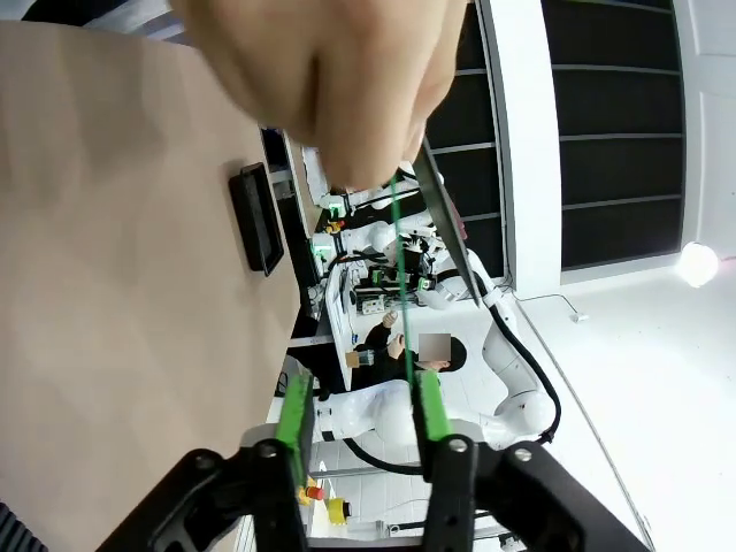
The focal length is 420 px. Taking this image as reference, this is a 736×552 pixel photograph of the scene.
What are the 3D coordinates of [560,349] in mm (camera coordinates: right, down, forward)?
(2044, 708, 4060)

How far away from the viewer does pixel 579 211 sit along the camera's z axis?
4.825 metres

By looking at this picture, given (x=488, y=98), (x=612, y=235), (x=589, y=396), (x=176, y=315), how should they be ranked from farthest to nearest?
(x=612, y=235) → (x=488, y=98) → (x=589, y=396) → (x=176, y=315)

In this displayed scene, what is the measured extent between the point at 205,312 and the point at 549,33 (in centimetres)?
493.9

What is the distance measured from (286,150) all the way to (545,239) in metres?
4.054

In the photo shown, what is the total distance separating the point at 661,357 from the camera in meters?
3.449

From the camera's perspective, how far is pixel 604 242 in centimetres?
499.7

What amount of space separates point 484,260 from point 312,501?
15.271 feet

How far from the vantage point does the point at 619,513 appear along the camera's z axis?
222.5 centimetres

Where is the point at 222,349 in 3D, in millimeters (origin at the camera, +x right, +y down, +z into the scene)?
(-196, 90, 536)

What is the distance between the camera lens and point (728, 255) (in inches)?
150.27

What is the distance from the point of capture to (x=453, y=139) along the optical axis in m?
4.631

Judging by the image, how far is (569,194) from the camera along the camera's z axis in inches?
186.43

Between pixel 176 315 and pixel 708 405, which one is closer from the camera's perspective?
pixel 176 315

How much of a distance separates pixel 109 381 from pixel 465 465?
1.005 feet

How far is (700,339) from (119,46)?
5.021 m

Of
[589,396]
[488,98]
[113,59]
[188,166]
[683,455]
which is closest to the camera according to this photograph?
[113,59]

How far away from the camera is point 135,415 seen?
0.316m

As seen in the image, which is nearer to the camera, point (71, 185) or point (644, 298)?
point (71, 185)

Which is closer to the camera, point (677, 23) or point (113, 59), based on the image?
point (113, 59)

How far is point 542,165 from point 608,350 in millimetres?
2212

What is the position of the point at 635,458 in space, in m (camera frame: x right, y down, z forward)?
(2.093, 1.376, 2.580)

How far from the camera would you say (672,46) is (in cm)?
364.3
